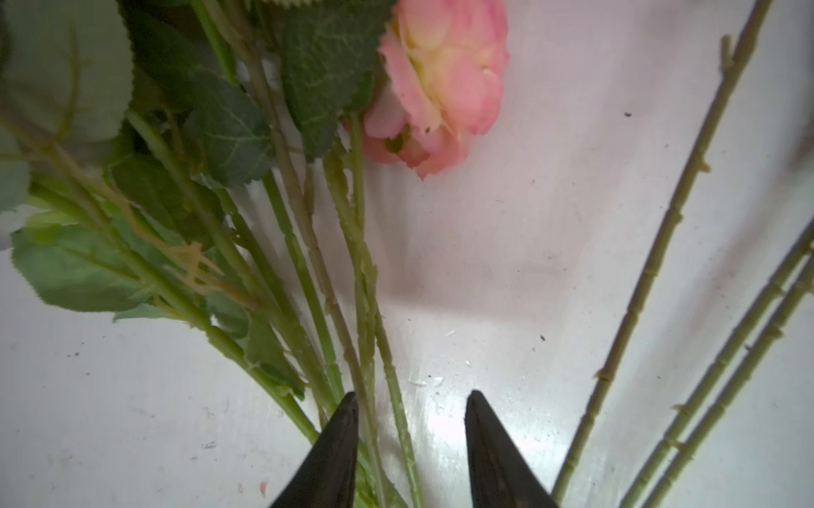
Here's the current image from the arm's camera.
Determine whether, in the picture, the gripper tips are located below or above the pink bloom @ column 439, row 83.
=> below
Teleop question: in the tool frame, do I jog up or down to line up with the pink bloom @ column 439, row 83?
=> up
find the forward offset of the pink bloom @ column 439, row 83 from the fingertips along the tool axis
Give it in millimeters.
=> 30 millimeters
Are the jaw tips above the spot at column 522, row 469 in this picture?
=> yes
